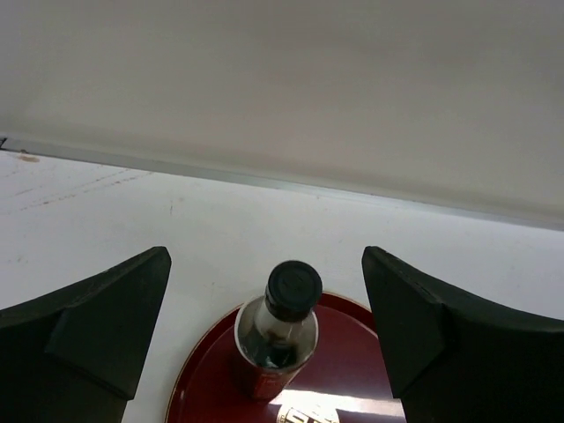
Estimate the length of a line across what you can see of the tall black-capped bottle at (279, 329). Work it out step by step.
Actual size ≈ 6.4 cm
Opposite edges: (248, 303), (311, 356)
Size in the image = √((311 - 248)² + (356 - 303)²) = 82 px
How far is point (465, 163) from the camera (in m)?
0.523
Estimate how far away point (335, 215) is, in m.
0.545
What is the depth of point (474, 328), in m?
0.067
